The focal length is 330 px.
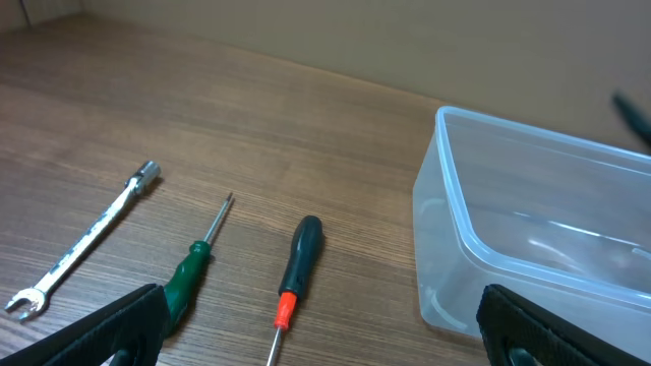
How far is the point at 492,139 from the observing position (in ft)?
1.087

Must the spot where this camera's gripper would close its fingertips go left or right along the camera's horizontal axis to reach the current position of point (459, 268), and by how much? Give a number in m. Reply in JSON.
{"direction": "right", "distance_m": 0.083}

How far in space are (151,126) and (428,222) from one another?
0.309m

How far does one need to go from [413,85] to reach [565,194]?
1.007 feet

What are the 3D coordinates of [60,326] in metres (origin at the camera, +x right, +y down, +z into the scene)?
(-0.161, 0.087, 0.198)

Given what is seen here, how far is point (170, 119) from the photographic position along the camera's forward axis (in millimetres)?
382

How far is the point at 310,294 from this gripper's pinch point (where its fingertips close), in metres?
0.159

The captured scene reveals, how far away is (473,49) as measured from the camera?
0.521m

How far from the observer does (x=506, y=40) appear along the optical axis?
0.504 m

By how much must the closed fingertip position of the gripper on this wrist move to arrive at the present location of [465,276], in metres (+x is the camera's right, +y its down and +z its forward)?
(0.086, 0.023, 0.106)

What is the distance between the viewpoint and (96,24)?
549 millimetres

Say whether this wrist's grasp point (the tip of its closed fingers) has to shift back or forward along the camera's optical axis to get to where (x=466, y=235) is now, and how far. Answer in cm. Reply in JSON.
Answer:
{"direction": "forward", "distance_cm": 9.8}

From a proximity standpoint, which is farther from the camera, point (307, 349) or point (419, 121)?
point (419, 121)

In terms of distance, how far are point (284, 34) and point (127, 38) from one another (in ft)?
0.836

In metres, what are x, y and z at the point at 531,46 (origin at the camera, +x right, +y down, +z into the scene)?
(0.316, -0.212, 0.502)

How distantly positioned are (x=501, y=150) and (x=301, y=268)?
0.783 ft

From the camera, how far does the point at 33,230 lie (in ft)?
0.797

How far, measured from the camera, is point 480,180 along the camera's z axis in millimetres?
358

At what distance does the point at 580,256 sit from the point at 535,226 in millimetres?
48

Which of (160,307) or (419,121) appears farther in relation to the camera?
(419,121)

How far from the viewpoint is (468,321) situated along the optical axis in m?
0.230

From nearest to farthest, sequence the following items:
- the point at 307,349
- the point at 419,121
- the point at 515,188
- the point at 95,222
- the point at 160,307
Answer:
1. the point at 160,307
2. the point at 307,349
3. the point at 95,222
4. the point at 515,188
5. the point at 419,121

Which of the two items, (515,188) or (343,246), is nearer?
(343,246)

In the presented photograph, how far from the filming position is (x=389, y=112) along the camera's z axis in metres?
0.500

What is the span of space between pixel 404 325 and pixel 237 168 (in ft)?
0.704

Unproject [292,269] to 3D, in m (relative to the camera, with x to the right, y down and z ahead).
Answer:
(-0.025, 0.063, 0.243)

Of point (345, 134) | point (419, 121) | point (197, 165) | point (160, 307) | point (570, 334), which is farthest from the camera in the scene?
point (419, 121)
